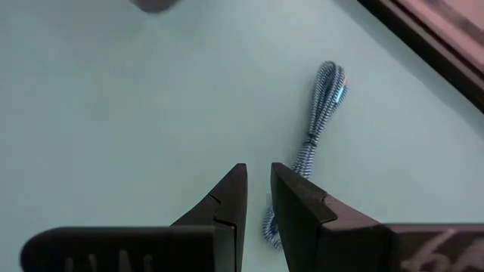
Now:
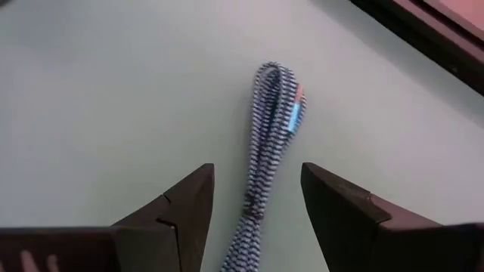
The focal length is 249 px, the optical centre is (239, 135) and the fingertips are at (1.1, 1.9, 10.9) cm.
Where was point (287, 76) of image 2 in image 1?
[339, 70]
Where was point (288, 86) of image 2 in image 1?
[339, 76]
